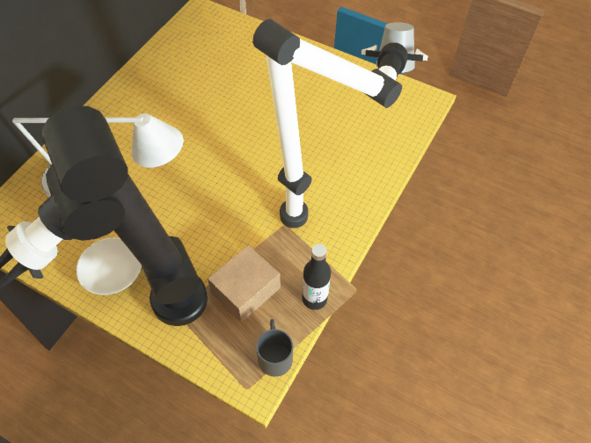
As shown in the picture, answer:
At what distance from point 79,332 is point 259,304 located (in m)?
1.09

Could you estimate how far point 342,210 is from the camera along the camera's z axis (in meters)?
1.58

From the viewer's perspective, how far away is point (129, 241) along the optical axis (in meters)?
1.09

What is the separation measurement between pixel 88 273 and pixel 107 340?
831 millimetres

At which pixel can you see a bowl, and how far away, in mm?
(107, 267), 1473 mm

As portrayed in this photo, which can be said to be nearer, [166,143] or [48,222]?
[48,222]

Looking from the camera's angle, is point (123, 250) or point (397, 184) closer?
point (123, 250)

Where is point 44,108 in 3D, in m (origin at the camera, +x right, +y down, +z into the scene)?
(-0.678, -0.305, 1.623)

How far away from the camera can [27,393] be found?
2.10 m

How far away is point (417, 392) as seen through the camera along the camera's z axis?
2.12 metres

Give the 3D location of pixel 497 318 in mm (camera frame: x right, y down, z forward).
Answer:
(750, 361, 2273)

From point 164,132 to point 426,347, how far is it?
4.310ft

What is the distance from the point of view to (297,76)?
72.26 inches

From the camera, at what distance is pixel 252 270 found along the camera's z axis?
1.39m

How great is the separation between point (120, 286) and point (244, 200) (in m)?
0.38

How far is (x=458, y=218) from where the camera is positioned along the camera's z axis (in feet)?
8.23

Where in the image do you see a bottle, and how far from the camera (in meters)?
[316, 279], 1.302 meters

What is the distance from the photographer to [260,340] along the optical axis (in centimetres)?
131.2

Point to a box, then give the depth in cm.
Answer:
(244, 283), 137.4 cm

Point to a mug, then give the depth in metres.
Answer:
(274, 352), 1.365 metres

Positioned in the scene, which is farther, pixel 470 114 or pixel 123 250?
pixel 470 114
